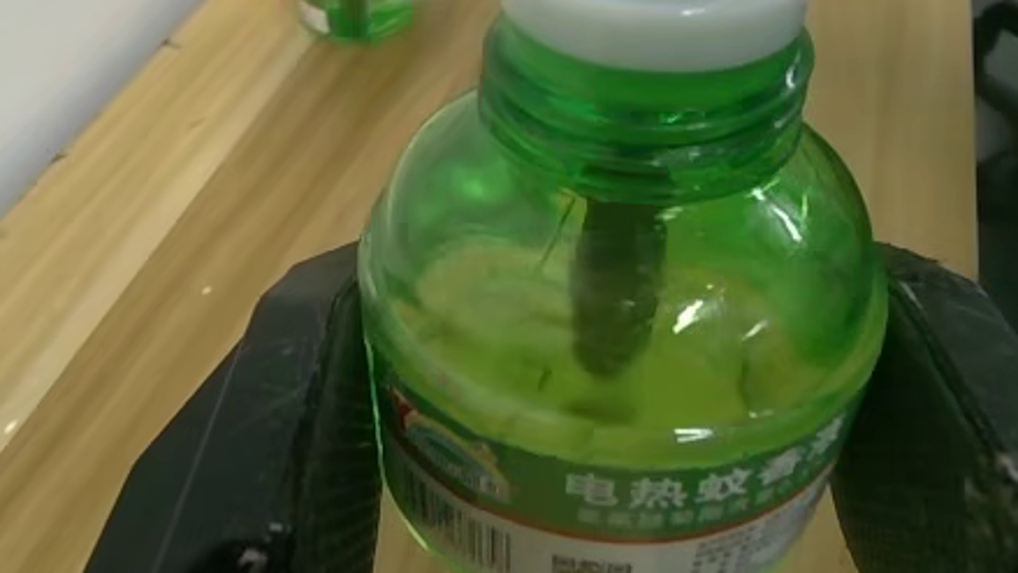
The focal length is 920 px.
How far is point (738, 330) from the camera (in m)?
0.066
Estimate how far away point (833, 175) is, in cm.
7.4
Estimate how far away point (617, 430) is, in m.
0.065
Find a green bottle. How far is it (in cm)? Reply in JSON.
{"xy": [620, 497], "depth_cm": 6.7}
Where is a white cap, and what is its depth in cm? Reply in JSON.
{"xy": [738, 17], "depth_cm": 5.9}
